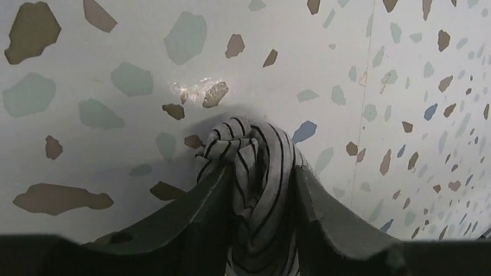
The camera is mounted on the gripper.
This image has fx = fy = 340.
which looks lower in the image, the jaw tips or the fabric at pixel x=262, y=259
the fabric at pixel x=262, y=259

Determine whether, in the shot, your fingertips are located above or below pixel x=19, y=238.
above

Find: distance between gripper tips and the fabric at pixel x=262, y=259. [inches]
1.4

